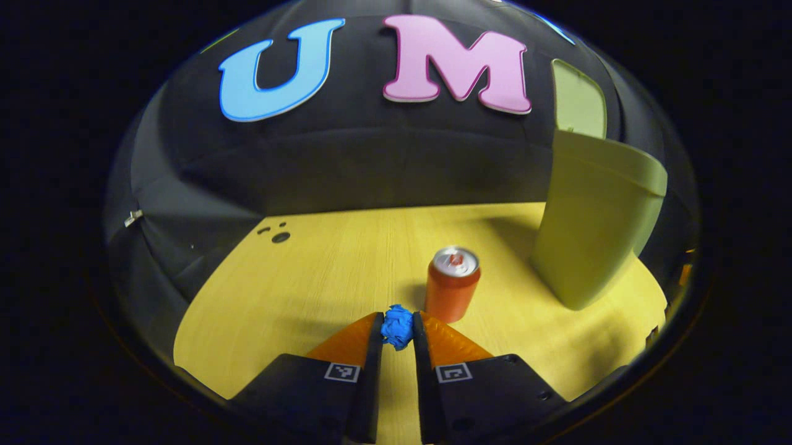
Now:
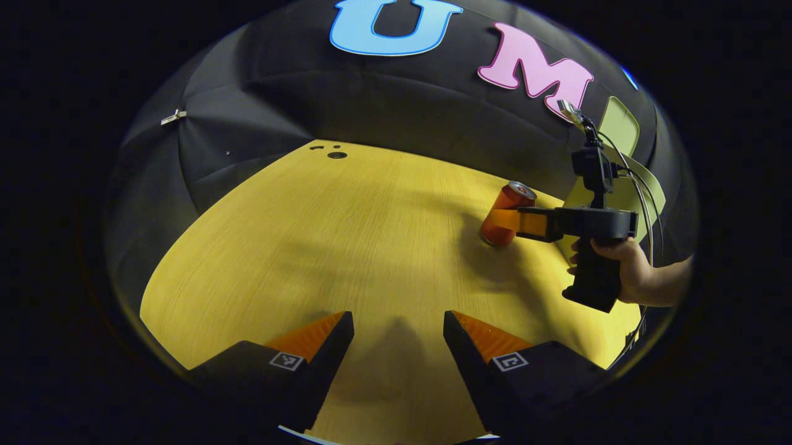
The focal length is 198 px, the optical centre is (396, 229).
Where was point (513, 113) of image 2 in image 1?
[446, 128]
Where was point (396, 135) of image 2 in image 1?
[331, 196]
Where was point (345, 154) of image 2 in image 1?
[288, 233]
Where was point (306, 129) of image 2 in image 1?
[251, 210]
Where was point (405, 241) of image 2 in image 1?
hidden
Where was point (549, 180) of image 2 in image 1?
[521, 188]
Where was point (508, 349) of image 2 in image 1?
on the gripper
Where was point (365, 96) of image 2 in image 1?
[283, 164]
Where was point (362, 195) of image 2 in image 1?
[299, 286]
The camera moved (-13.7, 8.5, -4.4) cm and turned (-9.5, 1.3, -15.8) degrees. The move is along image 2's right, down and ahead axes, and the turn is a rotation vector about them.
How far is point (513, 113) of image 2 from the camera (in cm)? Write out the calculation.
Match in image 1: (446, 128)
Lens distortion: too large to triangulate
Depth by eye ≈ 38.0 cm
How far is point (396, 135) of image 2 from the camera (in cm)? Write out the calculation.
Match in image 1: (331, 196)
Lens distortion: too large to triangulate
Depth by eye ≈ 51.4 cm
